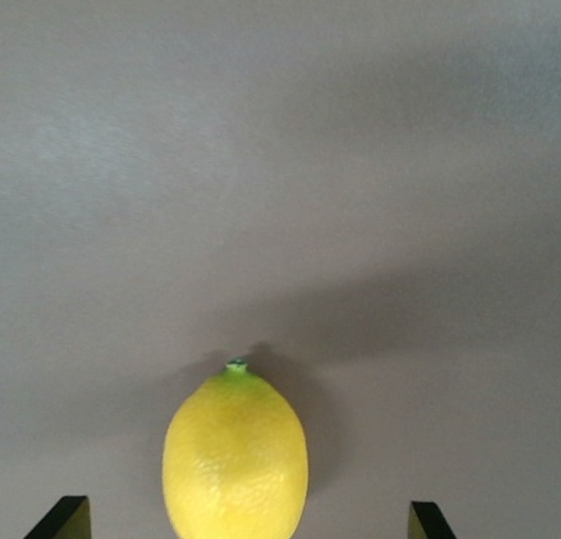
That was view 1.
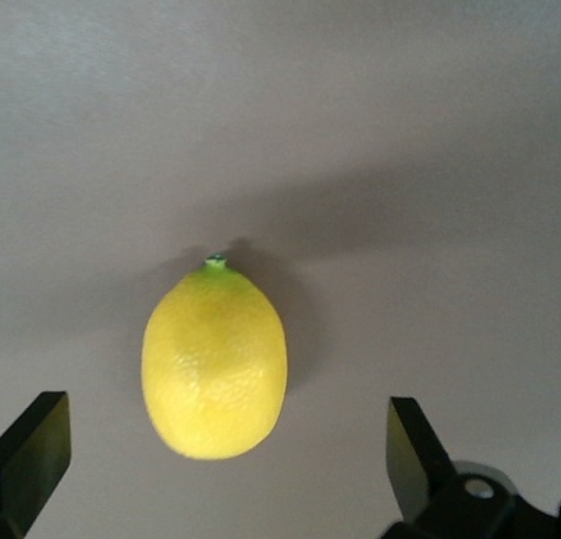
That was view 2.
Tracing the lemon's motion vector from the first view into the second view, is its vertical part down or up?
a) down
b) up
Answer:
b
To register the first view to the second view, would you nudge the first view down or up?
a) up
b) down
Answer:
a
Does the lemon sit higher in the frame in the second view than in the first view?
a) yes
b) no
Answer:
a
